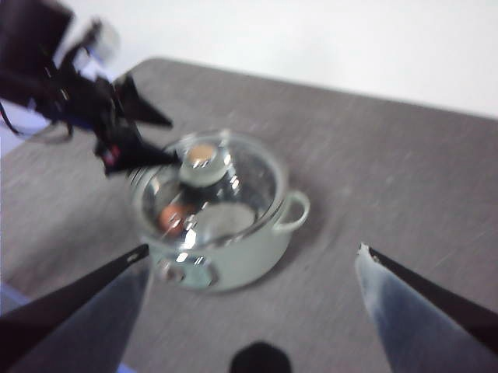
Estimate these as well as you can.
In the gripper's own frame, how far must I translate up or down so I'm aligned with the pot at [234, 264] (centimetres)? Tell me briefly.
Move the gripper 19.9 cm down.
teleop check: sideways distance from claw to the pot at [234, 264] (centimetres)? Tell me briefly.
I'd say 2.7 cm to the left.
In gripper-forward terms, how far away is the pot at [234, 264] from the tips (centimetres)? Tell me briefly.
Looks like 28.7 cm.
